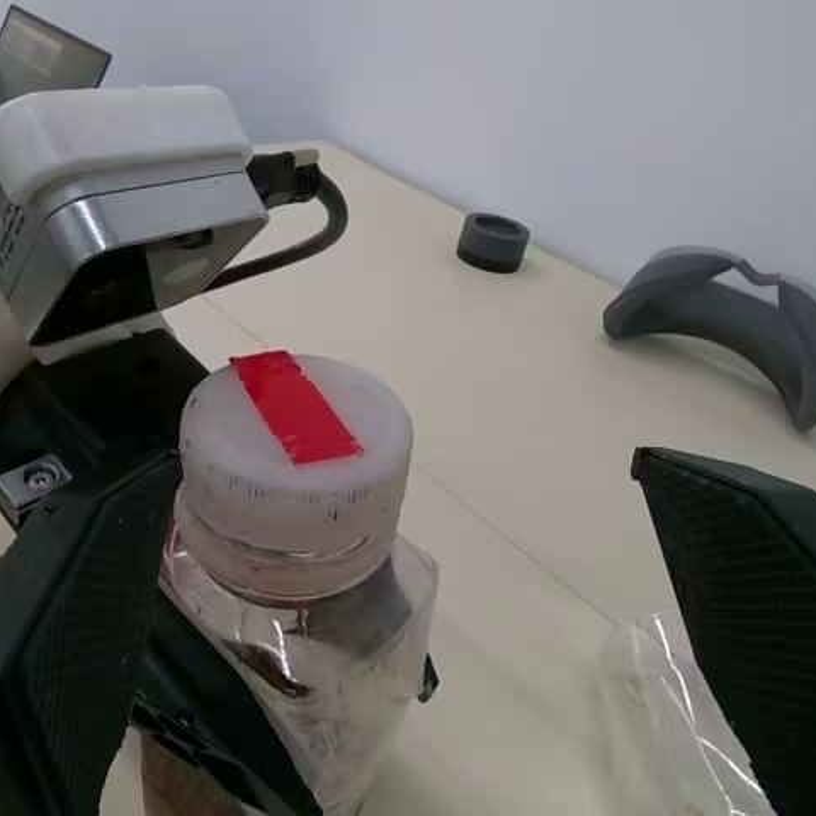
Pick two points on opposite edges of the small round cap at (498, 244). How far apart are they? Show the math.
Real size ≈ 6.2 cm
Edges: (463, 234), (525, 252)
Size in pixels = √((525 − 463)² + (252 − 234)²) = 65 px
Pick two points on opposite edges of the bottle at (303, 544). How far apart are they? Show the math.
Real size ≈ 6.4 cm
Edges: (277, 732), (329, 362)
Size in pixels = √((329 − 277)² + (732 − 362)²) = 374 px
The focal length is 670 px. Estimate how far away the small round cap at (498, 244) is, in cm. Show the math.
Distance = focal length × real size / size in pixels = 670 × 6.2 / 65 = 63.9 cm
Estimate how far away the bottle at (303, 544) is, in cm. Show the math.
Distance = focal length × real size / size in pixels = 670 × 6.4 / 374 = 11.5 cm
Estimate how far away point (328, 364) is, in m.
0.12
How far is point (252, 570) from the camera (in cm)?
10.6
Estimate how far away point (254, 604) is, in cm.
11.1
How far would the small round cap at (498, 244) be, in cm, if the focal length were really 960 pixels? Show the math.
Distance = focal length × real size / size in pixels = 960 × 6.2 / 65 = 91.6 cm
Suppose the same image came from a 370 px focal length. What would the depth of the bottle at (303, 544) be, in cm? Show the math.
Distance = focal length × real size / size in pixels = 370 × 6.4 / 374 = 6.3 cm
